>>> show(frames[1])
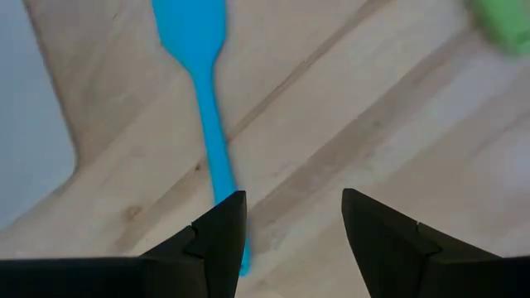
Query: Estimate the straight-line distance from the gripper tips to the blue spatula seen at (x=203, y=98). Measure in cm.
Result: The blue spatula seen at (x=203, y=98) is located 7.3 cm from the end effector's fingertips.
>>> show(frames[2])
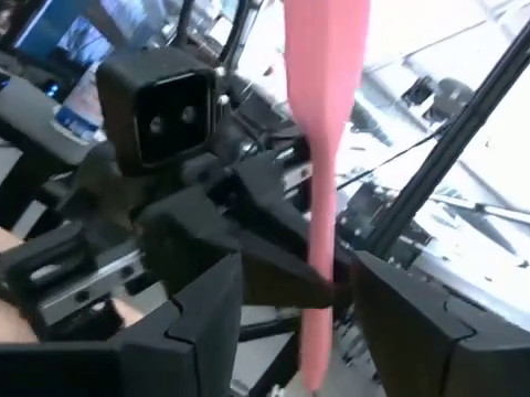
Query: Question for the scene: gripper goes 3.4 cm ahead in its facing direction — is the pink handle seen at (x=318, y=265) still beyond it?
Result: no
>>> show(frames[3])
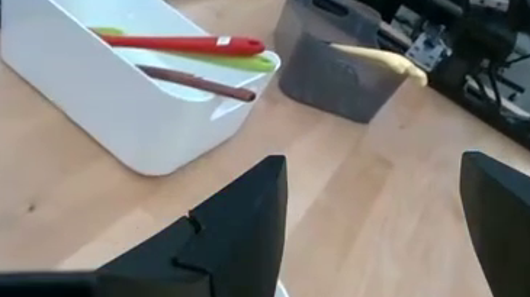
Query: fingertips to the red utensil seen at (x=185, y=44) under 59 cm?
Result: yes
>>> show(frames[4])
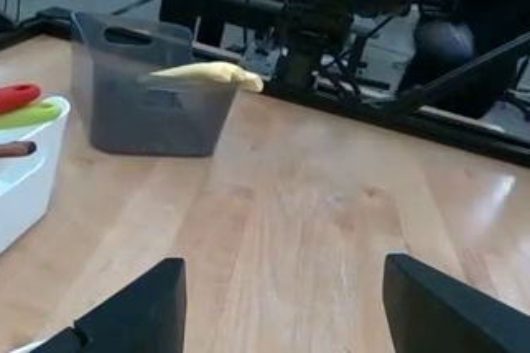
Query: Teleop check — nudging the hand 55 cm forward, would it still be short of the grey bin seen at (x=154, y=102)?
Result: no
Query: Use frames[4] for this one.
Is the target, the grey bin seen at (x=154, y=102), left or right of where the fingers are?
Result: The side of the gripper that the grey bin seen at (x=154, y=102) is on is the left.
